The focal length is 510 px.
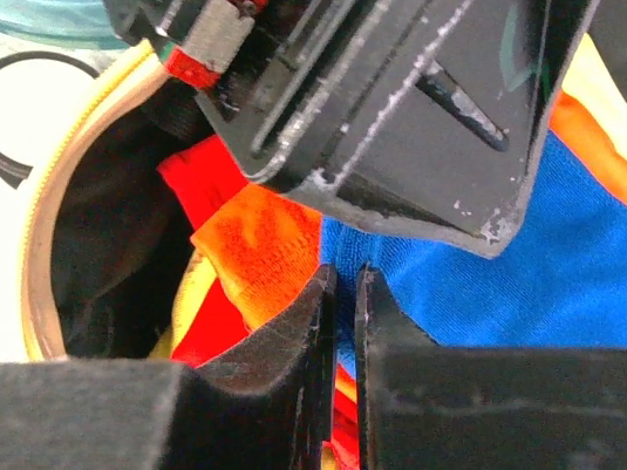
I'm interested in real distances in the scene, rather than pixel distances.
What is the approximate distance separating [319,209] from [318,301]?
3.5 cm

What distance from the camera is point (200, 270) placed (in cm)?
21.2

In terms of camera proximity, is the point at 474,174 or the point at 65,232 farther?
the point at 65,232

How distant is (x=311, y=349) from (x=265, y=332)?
0.47 inches

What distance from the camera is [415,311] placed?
8.30 inches

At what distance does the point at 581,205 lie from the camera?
22.6cm

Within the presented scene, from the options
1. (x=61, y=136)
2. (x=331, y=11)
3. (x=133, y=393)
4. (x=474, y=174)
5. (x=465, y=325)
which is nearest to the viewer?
(x=133, y=393)

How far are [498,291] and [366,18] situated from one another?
0.608 feet

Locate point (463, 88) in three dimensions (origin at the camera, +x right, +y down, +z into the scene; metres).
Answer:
(0.026, -0.026, 0.085)

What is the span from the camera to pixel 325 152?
6.8cm

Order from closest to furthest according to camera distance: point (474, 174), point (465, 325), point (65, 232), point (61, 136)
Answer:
1. point (474, 174)
2. point (61, 136)
3. point (65, 232)
4. point (465, 325)

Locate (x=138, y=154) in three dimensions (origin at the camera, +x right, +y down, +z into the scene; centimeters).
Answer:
(-6.4, -3.0, 19.6)

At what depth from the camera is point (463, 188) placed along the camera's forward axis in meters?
0.101

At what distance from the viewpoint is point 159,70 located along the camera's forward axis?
0.166 m

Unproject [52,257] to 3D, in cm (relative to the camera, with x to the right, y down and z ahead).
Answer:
(-8.4, 0.7, 17.5)

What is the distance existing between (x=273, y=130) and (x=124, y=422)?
4.2 cm

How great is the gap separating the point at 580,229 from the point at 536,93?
155mm

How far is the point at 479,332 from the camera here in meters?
0.217

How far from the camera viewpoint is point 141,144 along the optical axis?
196 mm

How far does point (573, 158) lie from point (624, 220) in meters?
0.038

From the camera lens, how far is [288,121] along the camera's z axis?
66 mm

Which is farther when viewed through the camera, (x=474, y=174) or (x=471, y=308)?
(x=471, y=308)

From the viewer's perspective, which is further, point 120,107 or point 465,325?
point 465,325
